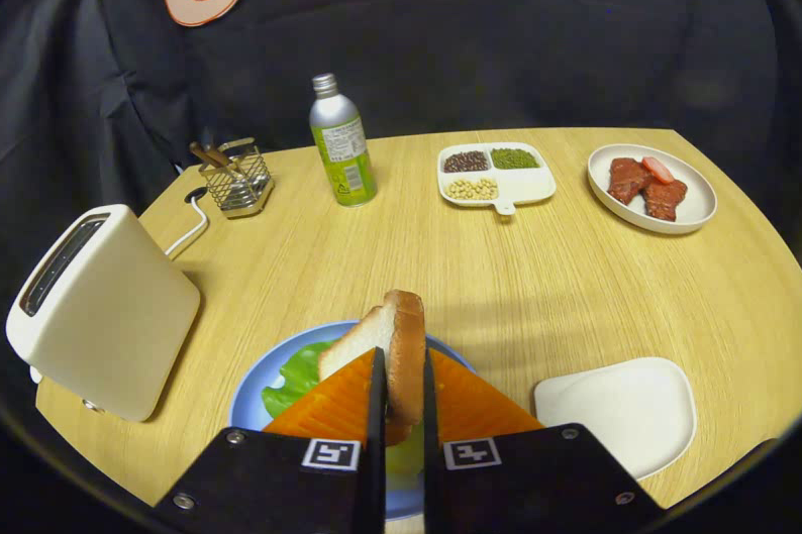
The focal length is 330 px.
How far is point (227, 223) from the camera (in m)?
0.48
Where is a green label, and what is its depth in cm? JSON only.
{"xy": [342, 144], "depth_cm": 40.3}
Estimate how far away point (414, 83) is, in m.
0.63
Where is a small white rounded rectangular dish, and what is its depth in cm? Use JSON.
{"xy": [527, 185], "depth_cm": 43.1}
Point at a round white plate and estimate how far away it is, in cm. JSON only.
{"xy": [671, 228], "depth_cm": 30.4}
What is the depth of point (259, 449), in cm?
5.7
